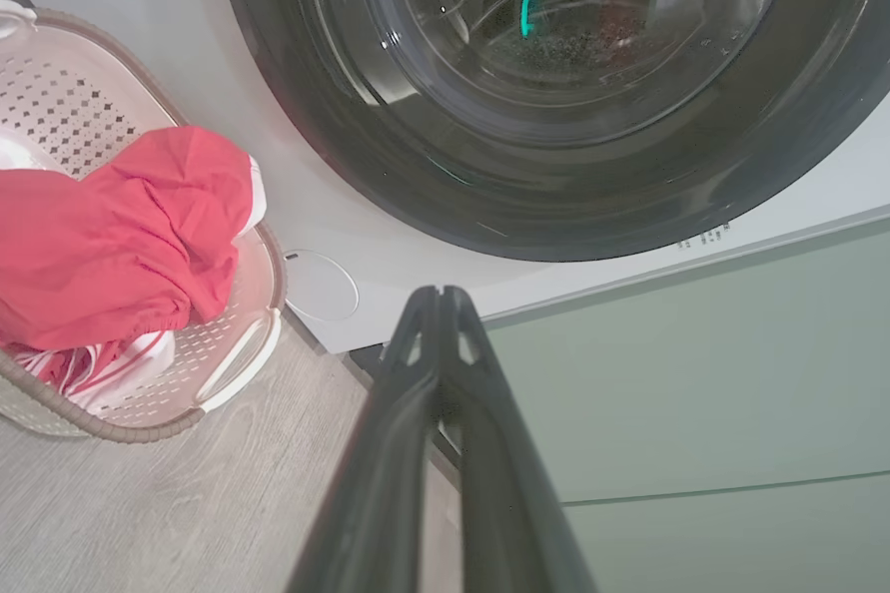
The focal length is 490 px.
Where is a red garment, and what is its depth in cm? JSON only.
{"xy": [75, 264], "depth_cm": 36.2}
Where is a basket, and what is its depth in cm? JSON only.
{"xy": [35, 77], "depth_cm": 39.8}
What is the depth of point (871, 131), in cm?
38.1
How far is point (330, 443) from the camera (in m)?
0.702
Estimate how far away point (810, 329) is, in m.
0.528
